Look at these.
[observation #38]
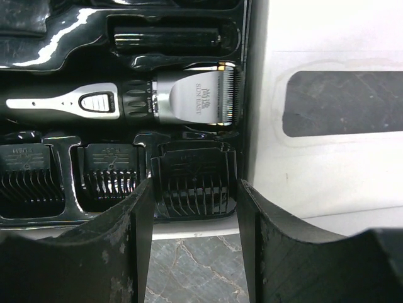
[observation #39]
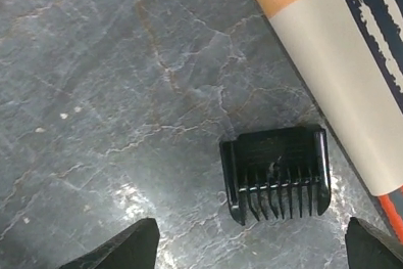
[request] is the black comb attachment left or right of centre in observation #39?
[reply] Right.
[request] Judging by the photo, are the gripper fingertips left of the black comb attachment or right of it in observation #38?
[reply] Right.
